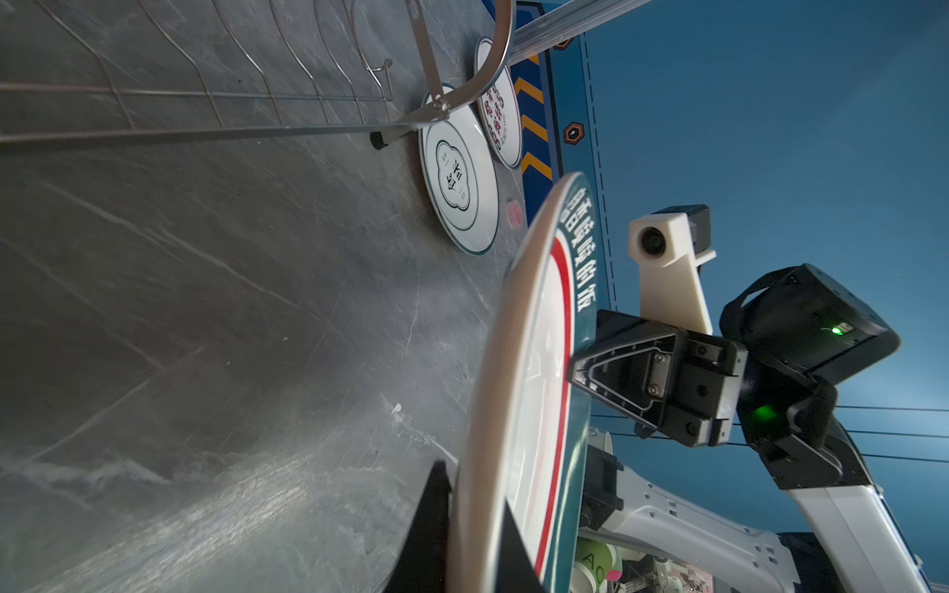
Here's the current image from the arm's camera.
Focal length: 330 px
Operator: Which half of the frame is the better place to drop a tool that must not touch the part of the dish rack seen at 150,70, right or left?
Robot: right
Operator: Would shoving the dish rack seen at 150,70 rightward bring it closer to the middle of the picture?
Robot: yes
